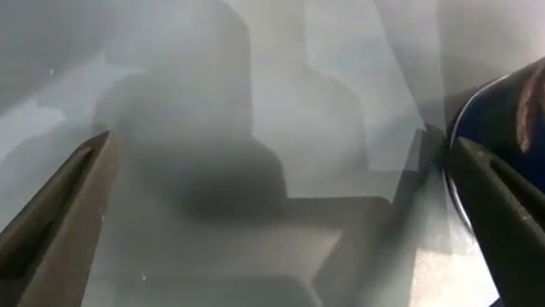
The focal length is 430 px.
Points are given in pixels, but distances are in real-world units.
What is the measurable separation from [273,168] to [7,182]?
0.084 m

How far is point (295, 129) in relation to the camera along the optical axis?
5.70 inches

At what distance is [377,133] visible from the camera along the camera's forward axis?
14.8 centimetres

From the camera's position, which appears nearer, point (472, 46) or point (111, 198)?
point (111, 198)

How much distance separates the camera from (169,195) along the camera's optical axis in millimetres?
136

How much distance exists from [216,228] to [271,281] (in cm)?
2.4

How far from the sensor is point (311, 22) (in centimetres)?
15.3

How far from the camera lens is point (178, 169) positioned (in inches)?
5.42

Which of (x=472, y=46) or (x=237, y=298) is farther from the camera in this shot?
(x=472, y=46)

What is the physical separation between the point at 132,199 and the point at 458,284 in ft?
0.359

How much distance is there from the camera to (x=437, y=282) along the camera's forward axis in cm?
14.0

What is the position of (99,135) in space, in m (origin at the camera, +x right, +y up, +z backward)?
(-0.052, 0.005, -0.127)

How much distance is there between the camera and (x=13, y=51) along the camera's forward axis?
13.9 cm

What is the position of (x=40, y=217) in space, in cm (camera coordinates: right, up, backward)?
(-5.1, -1.4, -9.1)

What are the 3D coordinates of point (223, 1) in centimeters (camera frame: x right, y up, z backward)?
(-1.7, 5.3, -15.1)

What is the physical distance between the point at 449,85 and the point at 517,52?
1.13 inches

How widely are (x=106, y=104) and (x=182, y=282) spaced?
0.206 ft

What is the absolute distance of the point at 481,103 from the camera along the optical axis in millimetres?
141

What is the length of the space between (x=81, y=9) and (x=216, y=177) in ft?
0.243

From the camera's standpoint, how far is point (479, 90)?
0.508 feet
